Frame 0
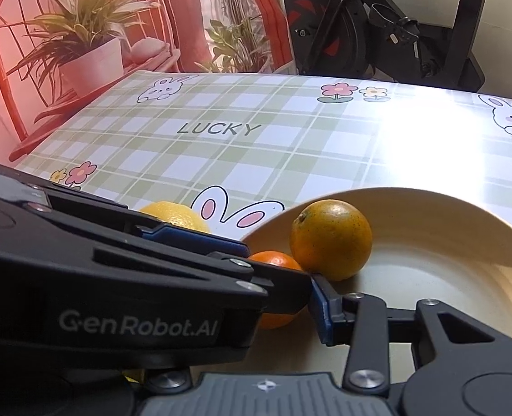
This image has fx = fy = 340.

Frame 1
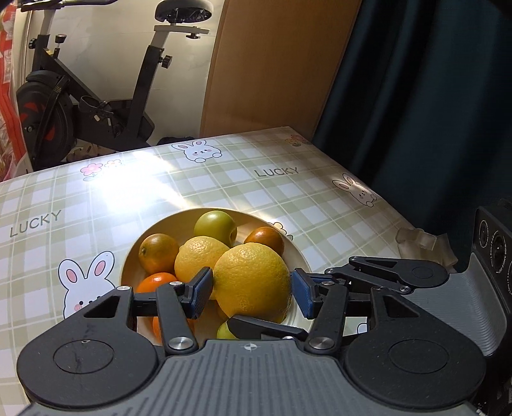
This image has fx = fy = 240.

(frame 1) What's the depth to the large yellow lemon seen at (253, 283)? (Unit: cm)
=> 13.9 centimeters
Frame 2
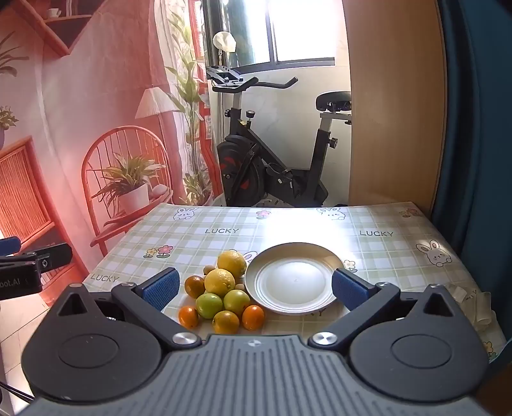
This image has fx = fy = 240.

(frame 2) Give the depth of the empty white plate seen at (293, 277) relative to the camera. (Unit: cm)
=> 45.2 centimeters
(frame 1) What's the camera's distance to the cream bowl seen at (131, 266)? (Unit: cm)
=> 20.9 centimeters
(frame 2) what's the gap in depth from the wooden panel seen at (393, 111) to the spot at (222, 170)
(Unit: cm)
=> 100.4 centimeters
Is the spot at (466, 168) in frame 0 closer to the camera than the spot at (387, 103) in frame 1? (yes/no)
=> Yes
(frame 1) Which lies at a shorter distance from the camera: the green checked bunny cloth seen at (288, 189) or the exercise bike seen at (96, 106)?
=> The green checked bunny cloth
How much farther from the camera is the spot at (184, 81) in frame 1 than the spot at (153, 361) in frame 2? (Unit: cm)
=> 105.8 centimeters
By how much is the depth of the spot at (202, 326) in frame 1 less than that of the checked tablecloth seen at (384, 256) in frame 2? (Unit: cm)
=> 26.7 centimeters
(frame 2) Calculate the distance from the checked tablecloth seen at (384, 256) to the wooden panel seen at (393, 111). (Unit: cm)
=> 42.9 centimeters
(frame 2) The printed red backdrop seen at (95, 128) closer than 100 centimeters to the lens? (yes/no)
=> Yes
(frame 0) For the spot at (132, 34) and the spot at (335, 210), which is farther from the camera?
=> The spot at (132, 34)
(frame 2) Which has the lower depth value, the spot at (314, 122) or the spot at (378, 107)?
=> The spot at (378, 107)
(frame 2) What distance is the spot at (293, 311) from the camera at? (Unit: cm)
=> 35.4 centimeters
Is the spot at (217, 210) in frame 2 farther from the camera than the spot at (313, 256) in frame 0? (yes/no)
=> Yes
